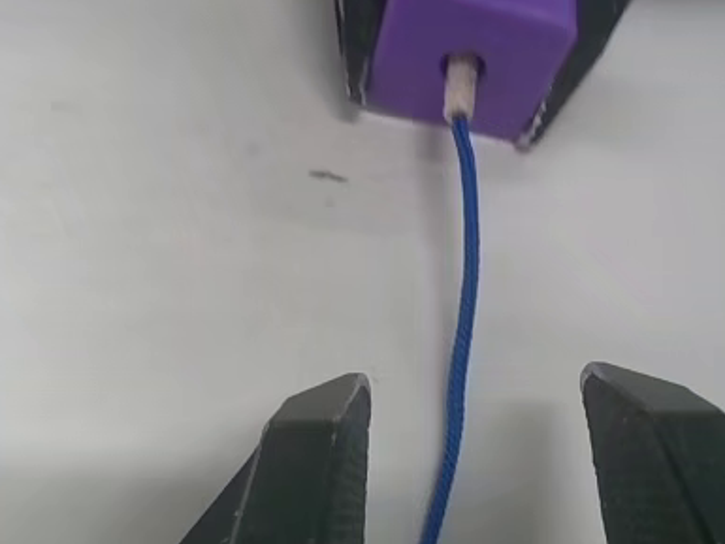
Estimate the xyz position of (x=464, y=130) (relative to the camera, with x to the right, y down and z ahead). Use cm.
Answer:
(1.6, -2.3, 11.9)

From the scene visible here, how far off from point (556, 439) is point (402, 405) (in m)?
0.03

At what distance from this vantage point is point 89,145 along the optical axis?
128 millimetres

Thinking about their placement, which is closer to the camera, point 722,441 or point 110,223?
point 722,441

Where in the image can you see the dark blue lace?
[451,422]

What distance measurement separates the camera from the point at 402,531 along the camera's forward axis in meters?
0.10

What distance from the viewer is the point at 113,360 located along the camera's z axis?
11.3 cm

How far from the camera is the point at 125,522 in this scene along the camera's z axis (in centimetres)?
10.3

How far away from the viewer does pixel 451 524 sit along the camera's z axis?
10.5cm

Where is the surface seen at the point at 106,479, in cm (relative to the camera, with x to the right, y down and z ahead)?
(-3.6, 2.9, 10.5)

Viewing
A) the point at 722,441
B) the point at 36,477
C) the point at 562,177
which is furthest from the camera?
the point at 562,177

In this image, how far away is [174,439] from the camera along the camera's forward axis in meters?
0.11

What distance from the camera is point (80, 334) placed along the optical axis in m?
0.11

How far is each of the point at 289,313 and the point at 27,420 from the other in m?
0.04

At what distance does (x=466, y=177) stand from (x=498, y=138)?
0.01 meters

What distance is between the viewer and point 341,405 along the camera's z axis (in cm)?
8.0

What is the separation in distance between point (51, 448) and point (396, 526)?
0.05 meters

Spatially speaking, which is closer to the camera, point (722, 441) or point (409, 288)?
point (722, 441)
